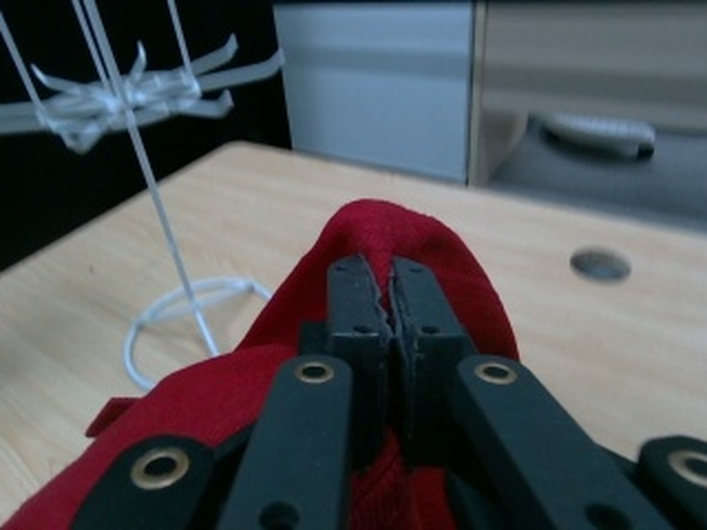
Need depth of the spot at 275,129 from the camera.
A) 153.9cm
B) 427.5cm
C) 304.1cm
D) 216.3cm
A
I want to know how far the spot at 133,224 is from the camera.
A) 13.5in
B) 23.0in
B
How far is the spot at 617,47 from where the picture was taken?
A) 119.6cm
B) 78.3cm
A
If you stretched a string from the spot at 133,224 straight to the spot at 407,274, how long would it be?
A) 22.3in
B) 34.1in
A
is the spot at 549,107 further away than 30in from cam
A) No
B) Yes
B
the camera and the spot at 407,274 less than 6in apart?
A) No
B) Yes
B
